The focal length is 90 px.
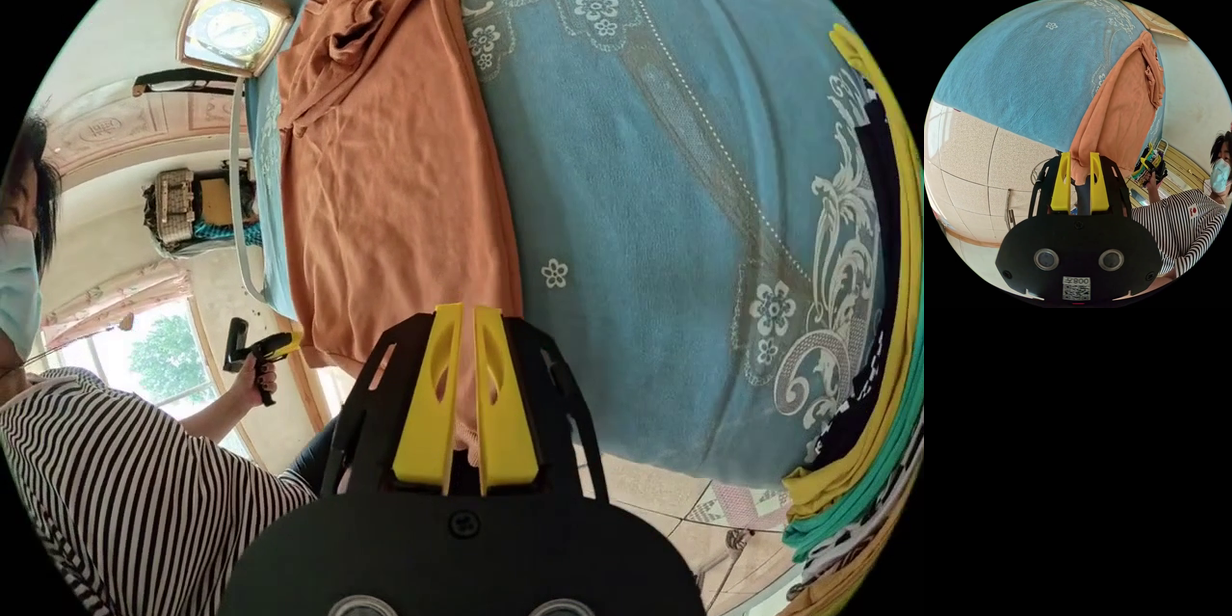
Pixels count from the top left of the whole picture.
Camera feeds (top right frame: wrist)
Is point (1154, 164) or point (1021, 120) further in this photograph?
point (1154, 164)

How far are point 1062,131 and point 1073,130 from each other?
2.9 centimetres

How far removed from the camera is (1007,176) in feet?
2.632

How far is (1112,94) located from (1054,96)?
0.183 metres

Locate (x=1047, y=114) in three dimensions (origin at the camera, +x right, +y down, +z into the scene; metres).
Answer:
(-0.064, -0.086, 0.165)

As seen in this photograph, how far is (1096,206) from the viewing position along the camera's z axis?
0.207ft

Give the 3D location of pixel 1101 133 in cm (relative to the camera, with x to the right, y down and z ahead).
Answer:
(6.8, -6.9, 26.6)

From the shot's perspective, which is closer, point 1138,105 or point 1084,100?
point 1084,100

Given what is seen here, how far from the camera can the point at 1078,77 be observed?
0.154m

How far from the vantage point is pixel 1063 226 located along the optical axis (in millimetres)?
46

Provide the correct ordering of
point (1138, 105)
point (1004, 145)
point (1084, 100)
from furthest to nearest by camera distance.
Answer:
point (1004, 145) > point (1138, 105) > point (1084, 100)

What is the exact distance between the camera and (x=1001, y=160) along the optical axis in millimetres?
685

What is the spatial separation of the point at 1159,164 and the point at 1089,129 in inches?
41.10

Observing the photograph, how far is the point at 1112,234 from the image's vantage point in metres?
0.041

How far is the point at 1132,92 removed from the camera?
269mm

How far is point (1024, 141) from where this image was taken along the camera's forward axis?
742 mm

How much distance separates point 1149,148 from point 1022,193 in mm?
1760
